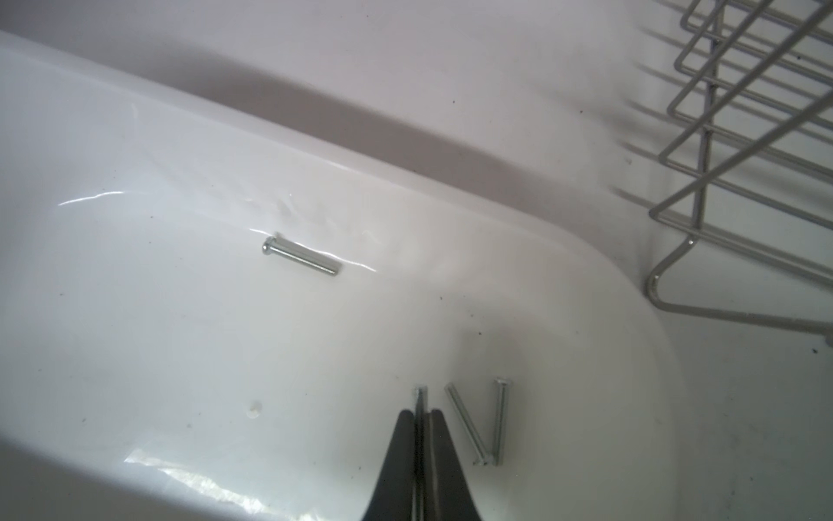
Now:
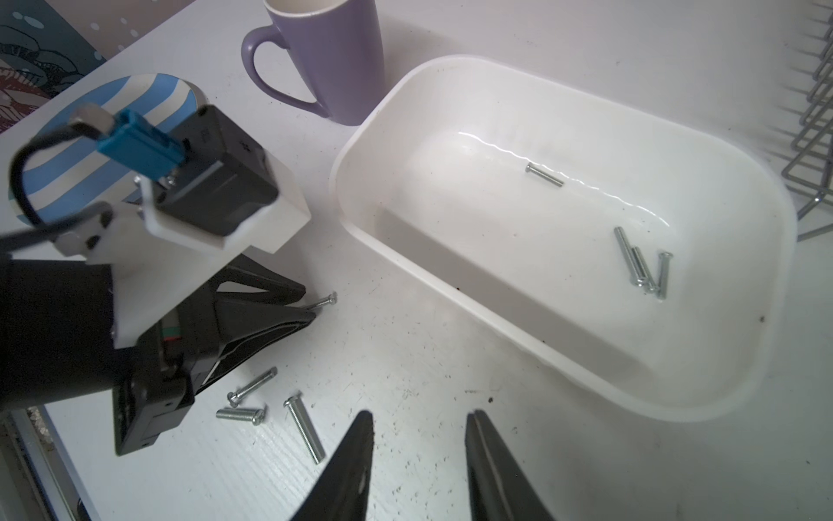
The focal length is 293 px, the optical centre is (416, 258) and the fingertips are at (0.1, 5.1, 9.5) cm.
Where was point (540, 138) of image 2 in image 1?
[279, 201]
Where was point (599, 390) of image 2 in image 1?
out of view
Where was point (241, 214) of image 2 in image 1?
out of view
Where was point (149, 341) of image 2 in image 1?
out of view
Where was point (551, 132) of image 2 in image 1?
[294, 194]
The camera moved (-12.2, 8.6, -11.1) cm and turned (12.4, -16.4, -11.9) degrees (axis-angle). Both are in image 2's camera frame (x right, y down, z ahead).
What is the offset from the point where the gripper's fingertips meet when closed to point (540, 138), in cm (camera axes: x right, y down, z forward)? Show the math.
Same point in image 1: (279, 201)
Lens distortion: small
Corrected for the turn = (279, 201) rotated by (-12.4, 16.4, 11.9) degrees = (380, 251)
Parallax in x = 380 − 540 = -160 px
Pixels from centre = 380 − 416 = -36 px
Depth = (focal length × move right − pixels from centre × move ahead) / parallax = (293 × (-12.2) − (-36) × (-11.1)) / (-160) = (-3574.6 − 399.6) / (-160) = -3974.2 / (-160) = 24.8 cm
Right of the camera ≈ 10.5 cm
Down from the camera ≈ -9.5 cm
Offset = (right, down, depth) − fingertips = (10.5, -9.5, 24.8) − (0.1, 5.1, 9.5) = (10.4, -14.6, 15.3) cm
Between the fingers? no
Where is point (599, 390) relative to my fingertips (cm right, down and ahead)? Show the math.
Same point in image 1: out of view, so can't triangulate
Depth by eye ≈ 13.6 cm
Right of the camera ≈ 8.5 cm
Down from the camera ≈ 5.8 cm
Offset = (right, down, depth) − fingertips = (8.5, 5.8, 13.6) − (0.1, 5.1, 9.5) = (8.4, 0.7, 4.1) cm
Between the fingers? no
